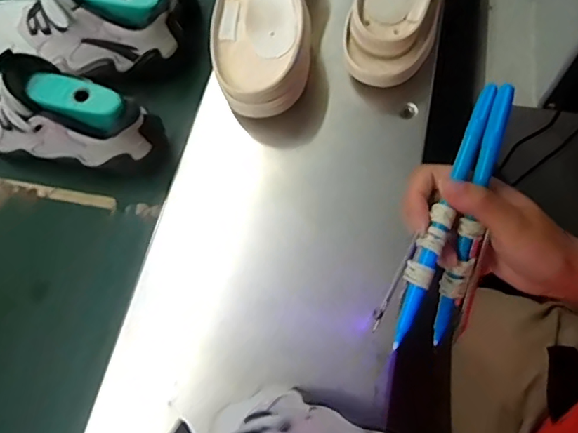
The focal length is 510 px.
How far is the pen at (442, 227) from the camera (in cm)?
30.1
